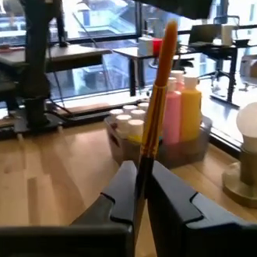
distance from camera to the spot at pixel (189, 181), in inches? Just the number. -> 18.0
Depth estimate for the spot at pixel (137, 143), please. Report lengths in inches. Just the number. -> 17.9
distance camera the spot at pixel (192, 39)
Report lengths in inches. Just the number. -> 107.3
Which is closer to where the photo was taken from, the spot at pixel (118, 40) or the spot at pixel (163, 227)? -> spot at pixel (163, 227)
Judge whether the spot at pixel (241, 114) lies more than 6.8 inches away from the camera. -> yes
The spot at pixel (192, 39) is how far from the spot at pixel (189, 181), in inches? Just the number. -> 101.0
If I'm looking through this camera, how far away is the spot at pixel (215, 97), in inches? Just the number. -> 141.3
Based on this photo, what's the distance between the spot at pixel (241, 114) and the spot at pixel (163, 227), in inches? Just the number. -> 13.2
